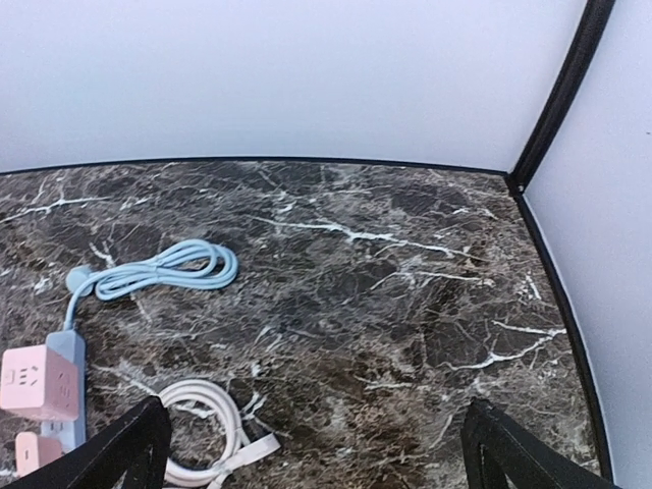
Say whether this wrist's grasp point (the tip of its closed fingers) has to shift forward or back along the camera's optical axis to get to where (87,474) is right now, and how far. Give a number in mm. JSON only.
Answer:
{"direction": "back", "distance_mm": 42}

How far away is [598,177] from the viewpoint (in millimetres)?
390

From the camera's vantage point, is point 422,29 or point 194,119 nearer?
point 422,29

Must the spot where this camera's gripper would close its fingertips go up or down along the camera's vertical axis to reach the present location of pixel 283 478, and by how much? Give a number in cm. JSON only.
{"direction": "down", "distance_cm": 16.1}

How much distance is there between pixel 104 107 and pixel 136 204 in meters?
0.18

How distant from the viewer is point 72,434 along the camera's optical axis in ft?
0.81

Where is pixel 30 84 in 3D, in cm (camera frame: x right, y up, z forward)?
(-48.1, 27.1, 40.4)

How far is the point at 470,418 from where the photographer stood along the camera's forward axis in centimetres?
9.1

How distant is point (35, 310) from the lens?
0.35 m

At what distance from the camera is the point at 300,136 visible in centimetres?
53.1

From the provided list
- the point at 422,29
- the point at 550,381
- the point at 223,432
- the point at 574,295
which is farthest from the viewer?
the point at 574,295

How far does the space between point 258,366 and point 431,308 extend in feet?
0.67

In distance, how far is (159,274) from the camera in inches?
14.62

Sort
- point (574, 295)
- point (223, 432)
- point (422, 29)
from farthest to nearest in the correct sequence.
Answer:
point (574, 295)
point (422, 29)
point (223, 432)

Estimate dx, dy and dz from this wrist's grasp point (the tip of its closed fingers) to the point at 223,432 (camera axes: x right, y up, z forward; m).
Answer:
(-0.089, -0.126, 0.200)

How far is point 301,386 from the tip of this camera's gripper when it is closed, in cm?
25.0

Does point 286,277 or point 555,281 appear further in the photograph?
point 555,281

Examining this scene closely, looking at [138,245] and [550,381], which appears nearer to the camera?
[550,381]

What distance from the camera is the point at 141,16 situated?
36.1 centimetres

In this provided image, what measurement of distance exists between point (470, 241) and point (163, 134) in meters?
0.50

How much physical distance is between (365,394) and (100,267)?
0.36 m

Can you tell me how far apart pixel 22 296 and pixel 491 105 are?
752 mm

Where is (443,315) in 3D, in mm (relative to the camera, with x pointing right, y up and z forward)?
(147, -81, 383)

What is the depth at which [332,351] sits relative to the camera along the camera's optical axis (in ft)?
1.16

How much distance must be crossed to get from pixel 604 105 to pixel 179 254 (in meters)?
0.61

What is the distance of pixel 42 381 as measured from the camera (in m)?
0.22

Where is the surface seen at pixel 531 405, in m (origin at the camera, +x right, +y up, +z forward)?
(0.240, -0.179, 0.311)
